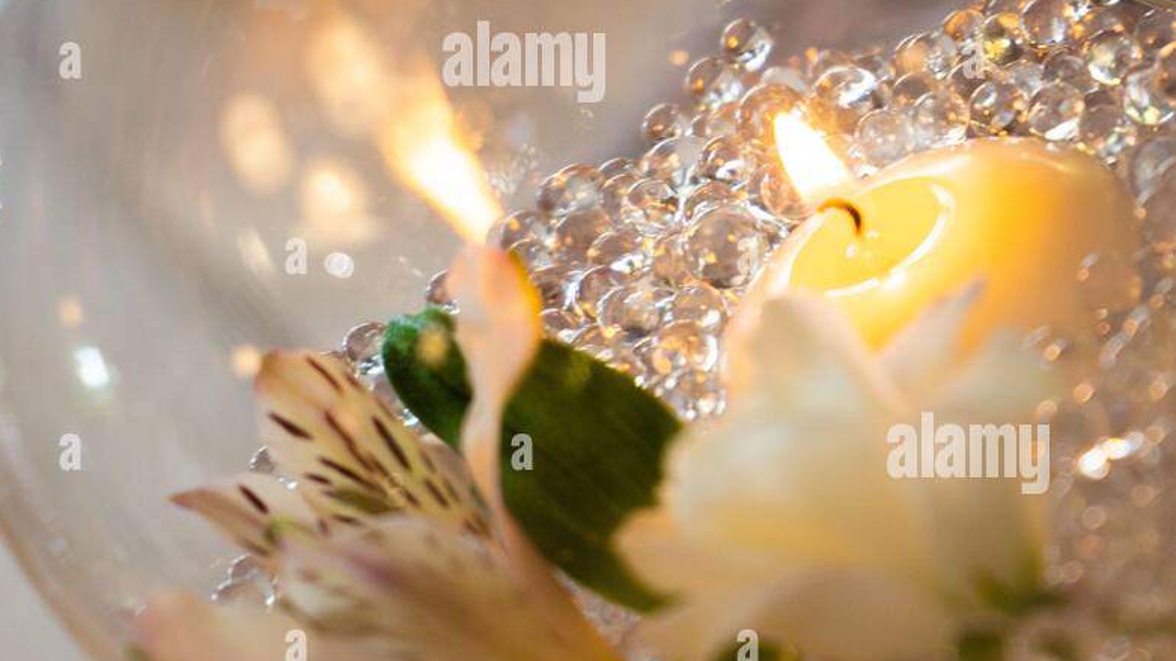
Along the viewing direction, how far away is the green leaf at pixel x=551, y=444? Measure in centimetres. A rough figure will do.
Somewhere near 31 cm.
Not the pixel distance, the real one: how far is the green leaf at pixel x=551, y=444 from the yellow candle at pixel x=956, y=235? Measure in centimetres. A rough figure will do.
Around 4 cm.
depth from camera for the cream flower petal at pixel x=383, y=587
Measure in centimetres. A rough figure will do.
I'd say 31 cm.
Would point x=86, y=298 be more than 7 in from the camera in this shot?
yes
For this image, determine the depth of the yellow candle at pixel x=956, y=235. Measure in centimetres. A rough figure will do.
Close to 30 cm.
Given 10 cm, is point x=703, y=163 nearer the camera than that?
no
